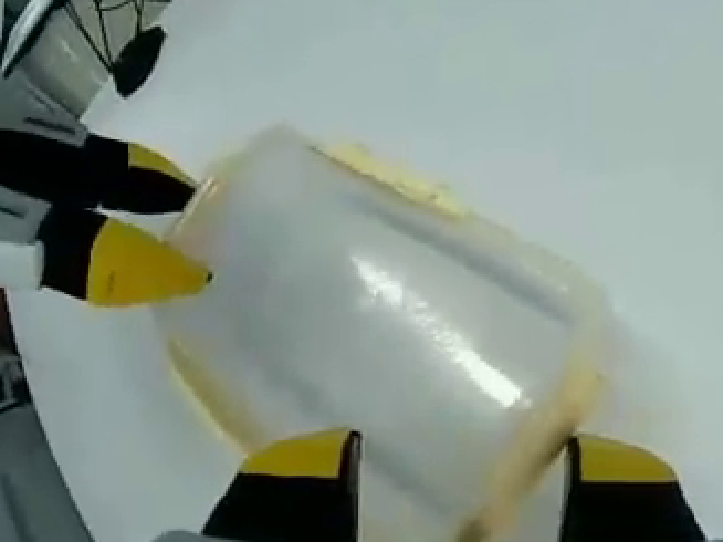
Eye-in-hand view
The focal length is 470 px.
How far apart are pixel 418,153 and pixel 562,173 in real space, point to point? 3.2 inches
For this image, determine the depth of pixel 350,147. 10.9 inches
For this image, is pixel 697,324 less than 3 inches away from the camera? nope
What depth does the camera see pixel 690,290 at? 6.4 inches
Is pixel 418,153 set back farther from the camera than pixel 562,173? yep
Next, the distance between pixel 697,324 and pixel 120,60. 23.6 inches
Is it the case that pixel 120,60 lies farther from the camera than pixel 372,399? yep
